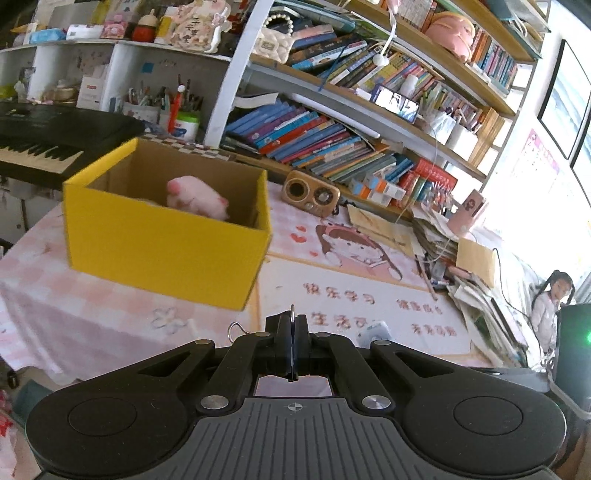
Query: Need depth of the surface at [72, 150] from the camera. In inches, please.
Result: Along the camera's viewing axis, the surface at [72, 150] is 17.7 in out.
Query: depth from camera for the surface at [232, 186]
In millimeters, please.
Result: The camera sees the surface at [232, 186] at a depth of 442 mm.
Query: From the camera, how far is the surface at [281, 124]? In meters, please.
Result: The surface at [281, 124] is at a depth of 0.761 m.
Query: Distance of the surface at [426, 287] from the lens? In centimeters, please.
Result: The depth of the surface at [426, 287] is 60.0 cm.
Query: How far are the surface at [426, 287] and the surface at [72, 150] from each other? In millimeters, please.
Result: Straight-line distance, the surface at [426, 287] to the surface at [72, 150]: 903 mm.
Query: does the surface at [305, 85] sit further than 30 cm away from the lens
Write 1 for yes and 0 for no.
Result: 1
